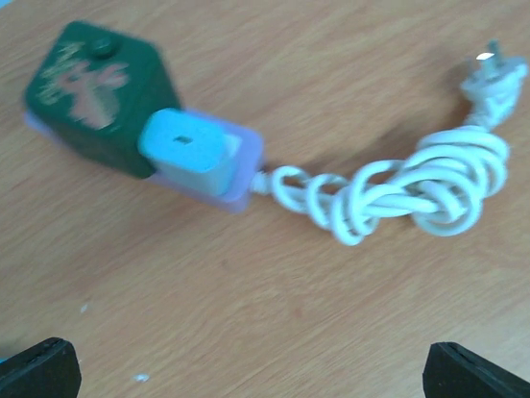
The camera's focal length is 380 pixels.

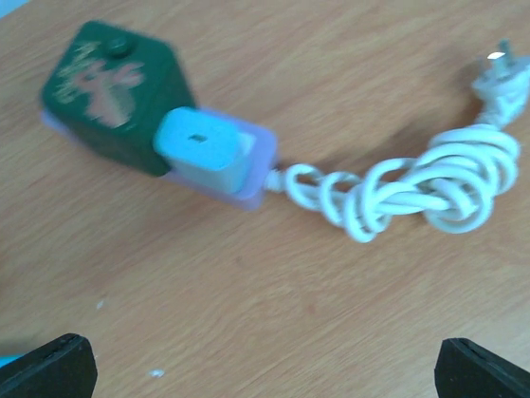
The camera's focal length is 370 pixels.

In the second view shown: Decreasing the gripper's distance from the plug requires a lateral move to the right.
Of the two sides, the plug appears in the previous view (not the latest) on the right.
